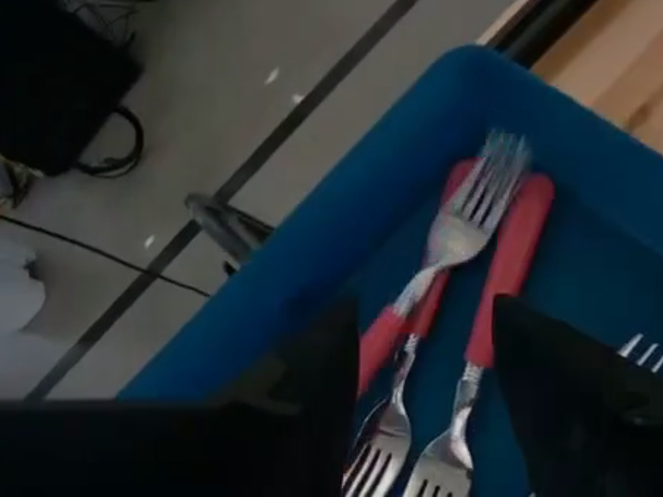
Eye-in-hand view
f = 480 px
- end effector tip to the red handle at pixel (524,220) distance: 128 mm
